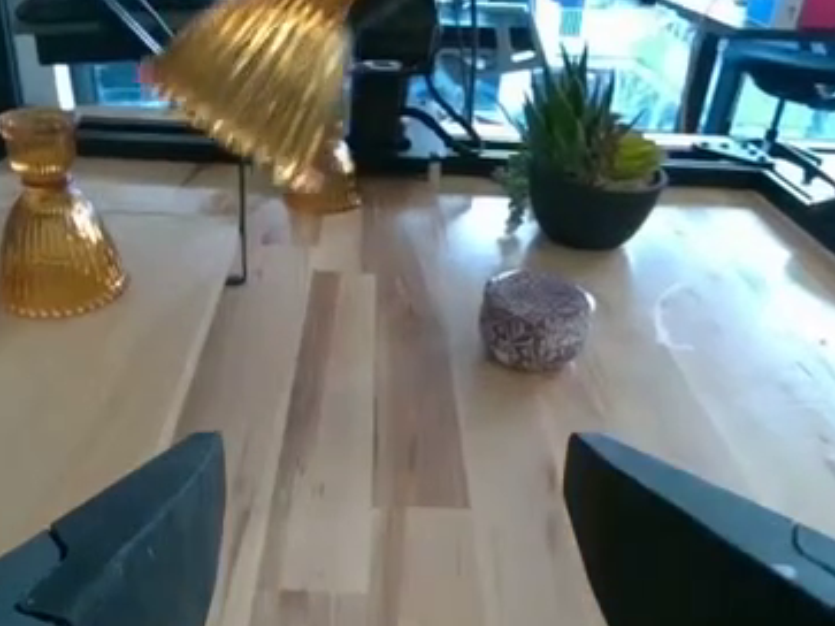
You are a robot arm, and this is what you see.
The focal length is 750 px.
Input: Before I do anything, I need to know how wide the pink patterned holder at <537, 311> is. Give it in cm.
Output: roughly 5.8 cm
